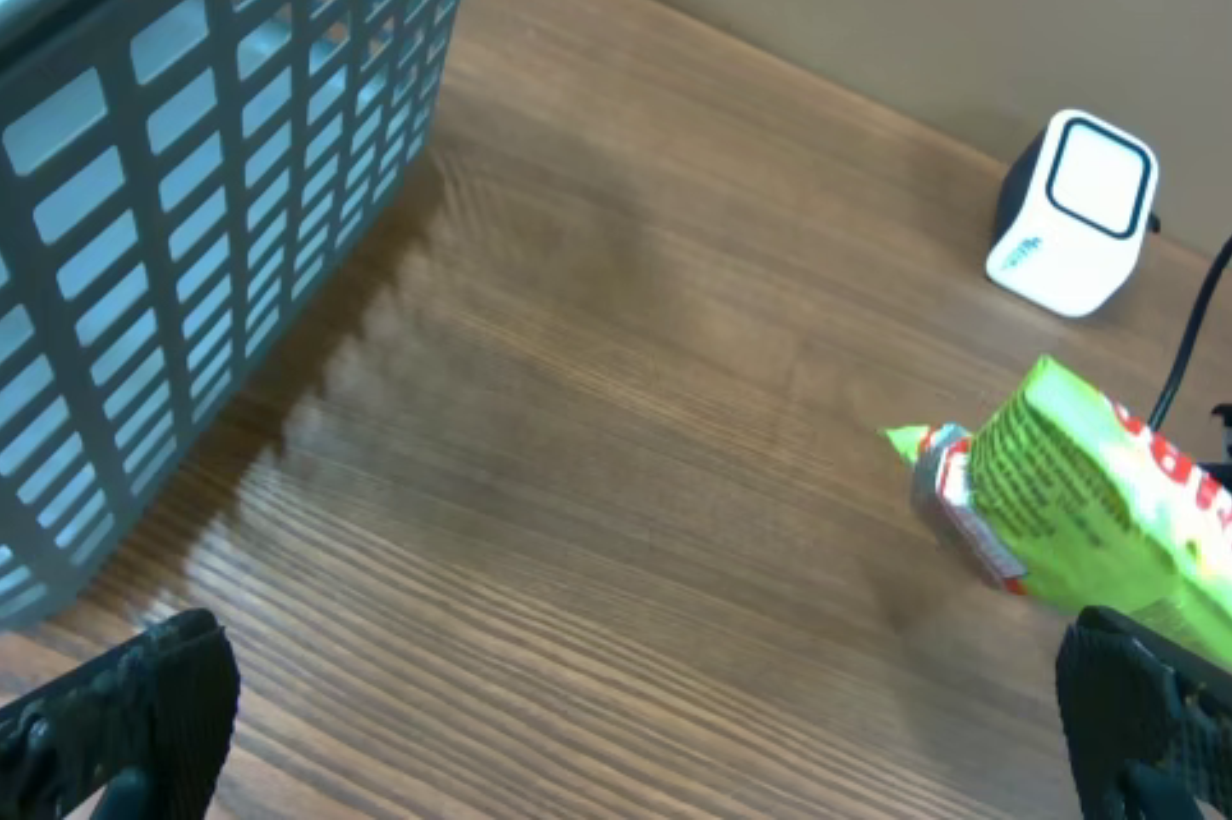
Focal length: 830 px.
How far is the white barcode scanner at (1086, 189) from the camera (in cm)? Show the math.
True size ≈ 13.9 cm
Edges: (1031, 300), (1117, 128)
Size in the image = √((1117 − 1031)² + (300 − 128)²) = 192 px
Depth = focal length × true size ÷ size in the image = 830 × 13.9 ÷ 192 = 60.1 cm
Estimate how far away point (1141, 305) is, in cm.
64.7
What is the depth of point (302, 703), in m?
0.336
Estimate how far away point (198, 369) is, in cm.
31.5
